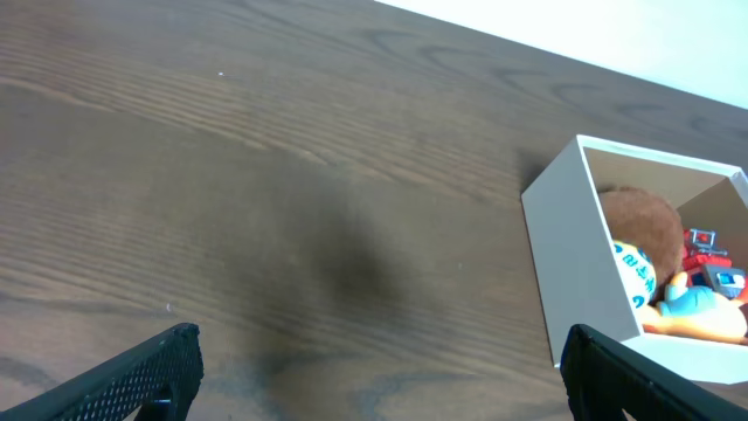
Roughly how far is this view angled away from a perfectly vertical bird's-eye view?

34°.

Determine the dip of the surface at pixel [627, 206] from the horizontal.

33°.

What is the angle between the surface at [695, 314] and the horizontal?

43°.

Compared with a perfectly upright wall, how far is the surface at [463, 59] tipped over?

90°.

